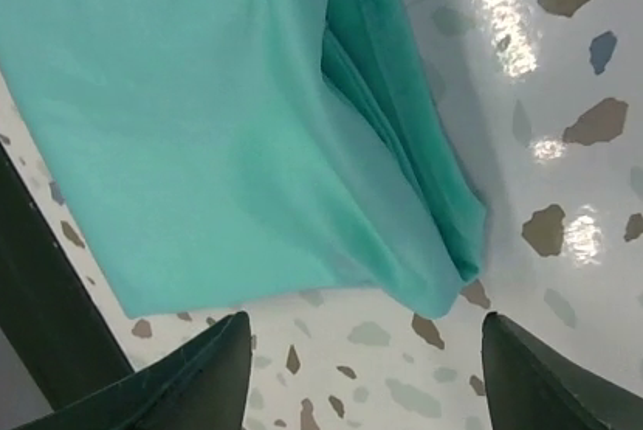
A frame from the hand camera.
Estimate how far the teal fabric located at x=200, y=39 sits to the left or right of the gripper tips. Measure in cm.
5.4 to the left
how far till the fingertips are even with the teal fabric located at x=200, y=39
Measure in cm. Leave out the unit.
9.7
